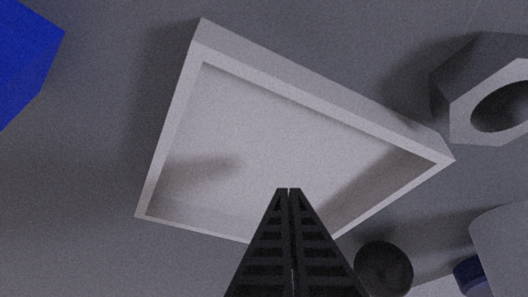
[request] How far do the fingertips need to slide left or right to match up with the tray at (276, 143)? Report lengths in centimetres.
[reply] 0.5 left
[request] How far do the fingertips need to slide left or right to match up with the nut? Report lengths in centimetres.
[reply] 6.3 right
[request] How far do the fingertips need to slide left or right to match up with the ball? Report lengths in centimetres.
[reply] 7.3 right
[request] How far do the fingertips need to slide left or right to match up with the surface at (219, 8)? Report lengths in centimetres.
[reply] 2.7 left
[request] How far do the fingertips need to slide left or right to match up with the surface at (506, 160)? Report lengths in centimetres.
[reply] 12.3 right
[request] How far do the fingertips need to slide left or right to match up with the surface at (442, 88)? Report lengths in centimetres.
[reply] 5.8 right
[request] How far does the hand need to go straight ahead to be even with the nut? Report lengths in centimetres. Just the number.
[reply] 1.2
